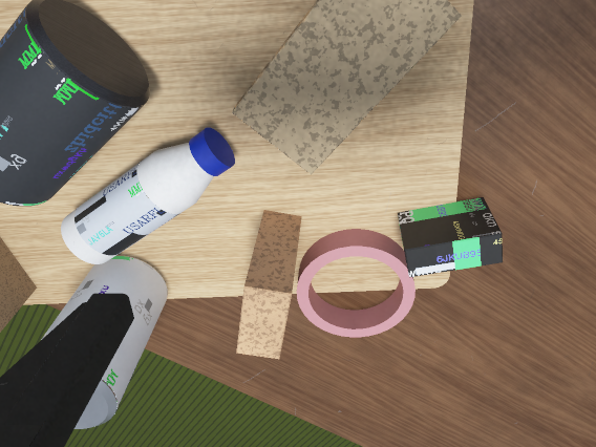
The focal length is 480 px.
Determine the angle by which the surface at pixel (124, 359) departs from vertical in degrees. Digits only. 0
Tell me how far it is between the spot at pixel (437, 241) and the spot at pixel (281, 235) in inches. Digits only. 4
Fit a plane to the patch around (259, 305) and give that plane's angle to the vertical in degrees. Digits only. 90
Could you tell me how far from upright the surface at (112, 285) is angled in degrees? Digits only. 0
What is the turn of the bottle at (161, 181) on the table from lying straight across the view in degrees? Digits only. 36
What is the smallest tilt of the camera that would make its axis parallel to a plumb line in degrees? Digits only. 32
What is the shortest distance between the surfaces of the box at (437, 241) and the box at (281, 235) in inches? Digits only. 3
